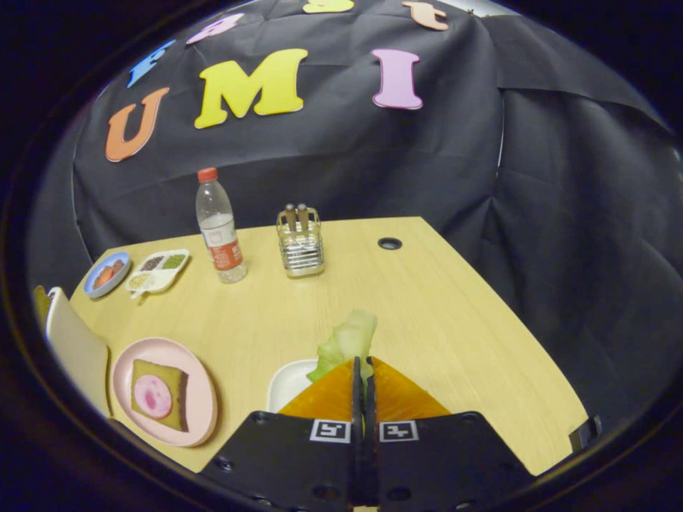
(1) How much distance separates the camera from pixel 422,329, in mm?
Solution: Roughly 300 mm
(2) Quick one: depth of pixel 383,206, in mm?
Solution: Roughly 778 mm
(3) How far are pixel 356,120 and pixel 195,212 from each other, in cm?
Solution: Roughly 62.0 cm
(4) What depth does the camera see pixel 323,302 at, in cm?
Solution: Roughly 36.3 cm
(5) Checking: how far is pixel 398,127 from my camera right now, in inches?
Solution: Roughly 24.0 in
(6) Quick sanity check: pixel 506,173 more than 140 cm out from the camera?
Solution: No
